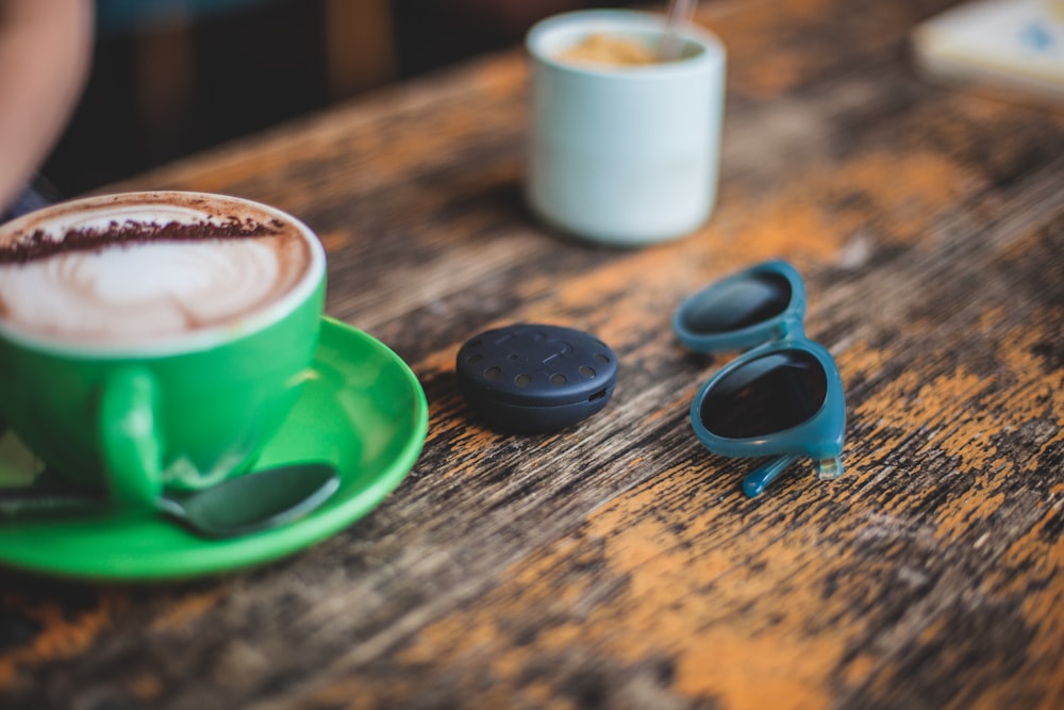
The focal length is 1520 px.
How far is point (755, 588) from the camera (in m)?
0.476
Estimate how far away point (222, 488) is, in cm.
47.6
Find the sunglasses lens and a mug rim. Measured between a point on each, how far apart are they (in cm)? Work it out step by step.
Sunglasses lens: pixel (765, 396), depth ≈ 54.3 cm
Mug rim: pixel (618, 23), depth ≈ 70.7 cm
Difference across the image ≈ 17.5 cm
Depth difference = 70.7 - 54.3 = 16.4 cm
Distance = sqrt(difference across the image^2 + depth difference^2) = sqrt(17.5^2 + 16.4^2) = 24.0 cm
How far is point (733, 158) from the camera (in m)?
0.764
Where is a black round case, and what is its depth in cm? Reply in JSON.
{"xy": [536, 377], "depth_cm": 52.7}
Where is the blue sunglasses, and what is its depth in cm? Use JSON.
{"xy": [764, 376], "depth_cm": 54.6}
